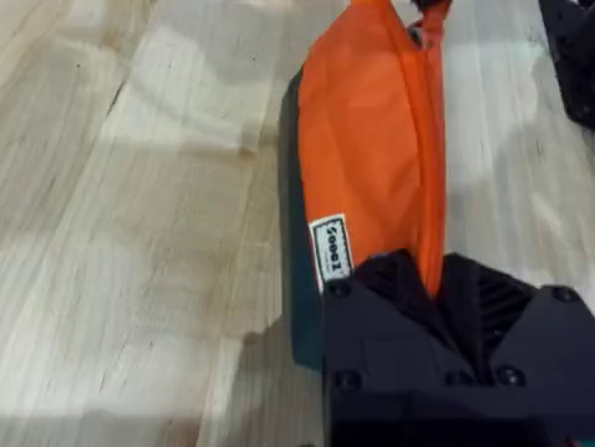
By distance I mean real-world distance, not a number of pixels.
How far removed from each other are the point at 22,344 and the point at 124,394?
0.050 m

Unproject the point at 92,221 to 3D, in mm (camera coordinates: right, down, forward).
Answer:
(-107, -1, 240)

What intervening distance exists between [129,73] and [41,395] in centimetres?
19.2

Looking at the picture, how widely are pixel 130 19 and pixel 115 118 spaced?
0.085 m

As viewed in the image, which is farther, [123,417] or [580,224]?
[580,224]

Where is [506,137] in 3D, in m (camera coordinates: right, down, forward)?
(0.182, -0.075, 0.388)

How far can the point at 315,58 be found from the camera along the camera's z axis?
0.232 metres

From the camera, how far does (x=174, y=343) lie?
0.225 meters

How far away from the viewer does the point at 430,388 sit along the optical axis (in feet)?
0.380

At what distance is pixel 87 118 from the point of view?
0.874ft

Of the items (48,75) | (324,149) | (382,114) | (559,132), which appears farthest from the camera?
(559,132)

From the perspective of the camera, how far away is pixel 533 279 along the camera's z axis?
323 millimetres

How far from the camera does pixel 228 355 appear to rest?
0.231 m

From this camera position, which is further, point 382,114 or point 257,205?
point 257,205

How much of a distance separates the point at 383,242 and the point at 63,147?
0.605 feet

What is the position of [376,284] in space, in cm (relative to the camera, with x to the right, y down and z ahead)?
(2.8, 2.2, 16.0)

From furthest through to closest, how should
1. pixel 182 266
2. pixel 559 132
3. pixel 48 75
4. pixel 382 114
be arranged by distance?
1. pixel 559 132
2. pixel 48 75
3. pixel 182 266
4. pixel 382 114

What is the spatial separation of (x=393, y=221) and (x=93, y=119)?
18.7 cm

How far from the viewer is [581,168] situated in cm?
40.4

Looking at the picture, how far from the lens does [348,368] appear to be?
123 mm

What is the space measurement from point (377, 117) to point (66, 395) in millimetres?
184

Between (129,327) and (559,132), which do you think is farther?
(559,132)

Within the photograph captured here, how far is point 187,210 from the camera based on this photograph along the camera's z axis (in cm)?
26.0
